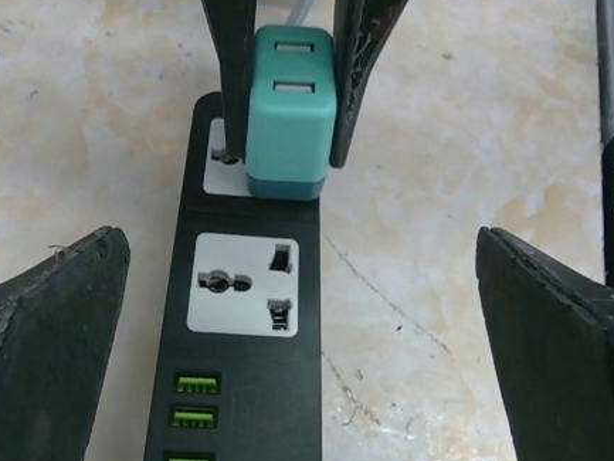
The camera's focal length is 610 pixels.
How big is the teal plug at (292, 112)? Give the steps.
Physical size ≈ 5.7 cm
Opposite edges: (285, 199), (300, 27)
Apparent size = √((300 − 285)² + (199 − 27)²) = 173 px
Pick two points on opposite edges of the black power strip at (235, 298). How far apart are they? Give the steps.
Physical size ≈ 4.7 cm
Opposite edges: (168, 298), (319, 298)
Apparent size = 319 − 168 = 151 px
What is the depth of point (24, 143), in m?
0.270
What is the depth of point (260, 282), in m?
0.193
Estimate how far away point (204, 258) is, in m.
0.196
